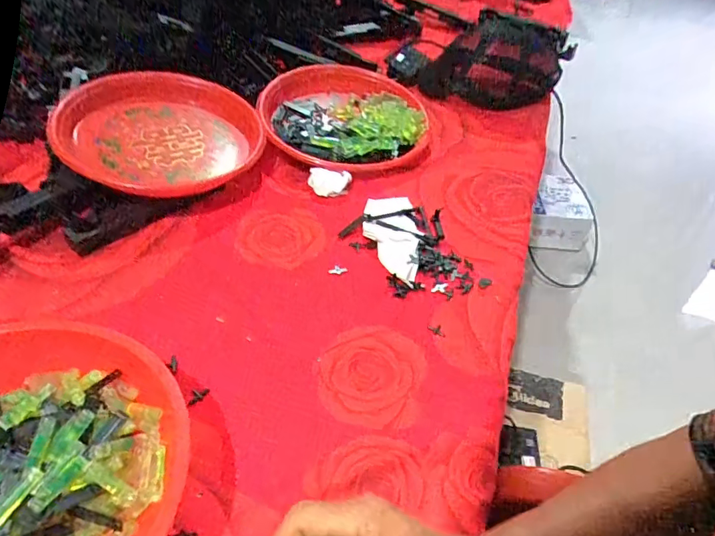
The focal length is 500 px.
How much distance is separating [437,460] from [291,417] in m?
0.127

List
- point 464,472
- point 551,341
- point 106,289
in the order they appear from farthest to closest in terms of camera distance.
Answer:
point 551,341 → point 106,289 → point 464,472

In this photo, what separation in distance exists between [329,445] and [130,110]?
541 millimetres

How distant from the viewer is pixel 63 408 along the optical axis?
1.200 ft

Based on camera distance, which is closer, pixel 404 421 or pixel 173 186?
pixel 404 421

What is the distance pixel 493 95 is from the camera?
1190 mm

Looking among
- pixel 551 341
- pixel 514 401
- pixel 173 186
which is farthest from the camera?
pixel 551 341

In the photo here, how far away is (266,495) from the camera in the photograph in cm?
37.8

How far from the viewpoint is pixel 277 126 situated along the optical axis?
736mm

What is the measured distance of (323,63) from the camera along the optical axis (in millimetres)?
878

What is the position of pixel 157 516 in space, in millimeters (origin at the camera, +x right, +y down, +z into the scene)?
(-129, 160, 321)

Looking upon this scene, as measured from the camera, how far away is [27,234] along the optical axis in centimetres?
57.2

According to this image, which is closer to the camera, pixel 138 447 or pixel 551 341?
pixel 138 447

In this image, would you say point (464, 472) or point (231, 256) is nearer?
point (464, 472)

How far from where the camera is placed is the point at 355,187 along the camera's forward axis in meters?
0.679

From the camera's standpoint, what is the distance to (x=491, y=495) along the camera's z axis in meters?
0.395

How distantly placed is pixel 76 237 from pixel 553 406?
745mm

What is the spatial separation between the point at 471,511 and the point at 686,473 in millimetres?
151

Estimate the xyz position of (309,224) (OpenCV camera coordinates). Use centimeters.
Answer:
(-5.9, -5.4, 61.2)

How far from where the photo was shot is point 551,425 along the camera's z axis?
2.574ft

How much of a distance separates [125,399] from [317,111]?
55.3 cm

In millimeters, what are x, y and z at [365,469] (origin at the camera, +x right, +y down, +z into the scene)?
(6, 159, 395)

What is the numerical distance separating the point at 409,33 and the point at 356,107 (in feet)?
1.309
